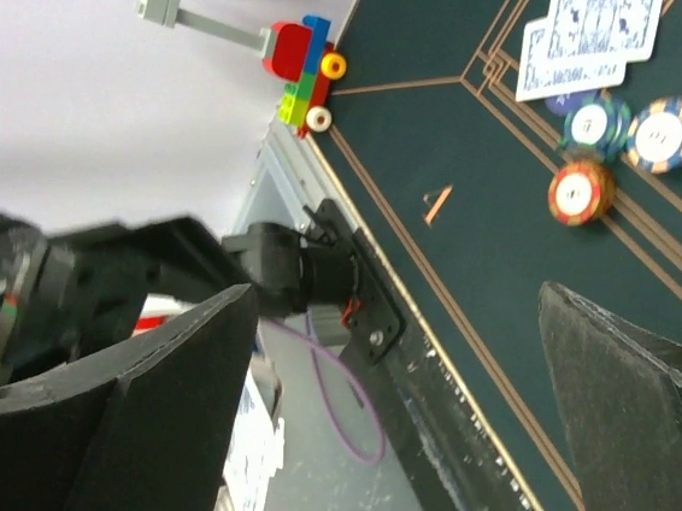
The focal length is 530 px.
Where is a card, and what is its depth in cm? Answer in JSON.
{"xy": [607, 5], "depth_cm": 36.6}
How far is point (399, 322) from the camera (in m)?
0.514
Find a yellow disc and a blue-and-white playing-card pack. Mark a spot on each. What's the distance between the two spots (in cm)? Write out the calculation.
Yellow disc: pixel (334, 64), depth ≈ 61.4 cm
Blue-and-white playing-card pack: pixel (593, 35), depth ≈ 37.2 cm
Gap across the image ≈ 22.2 cm
Depth gap = 61.4 − 37.2 = 24.2 cm
Distance = √(gap across the image² + depth gap²) = √(22.2² + 24.2²) = 32.8 cm
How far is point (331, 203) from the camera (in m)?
0.616
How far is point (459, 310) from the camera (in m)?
0.461
